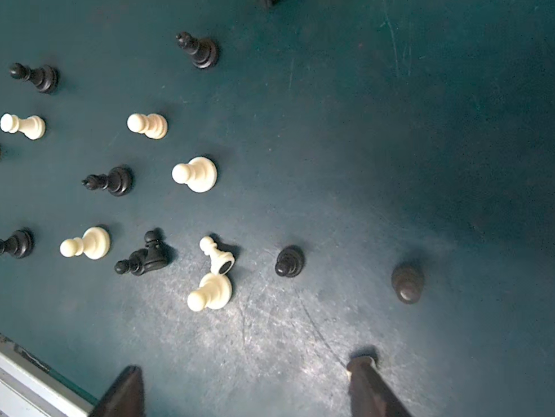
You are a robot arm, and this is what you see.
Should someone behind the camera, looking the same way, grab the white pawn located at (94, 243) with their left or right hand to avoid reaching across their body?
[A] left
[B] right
[A] left
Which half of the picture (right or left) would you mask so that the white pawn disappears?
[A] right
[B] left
[B] left
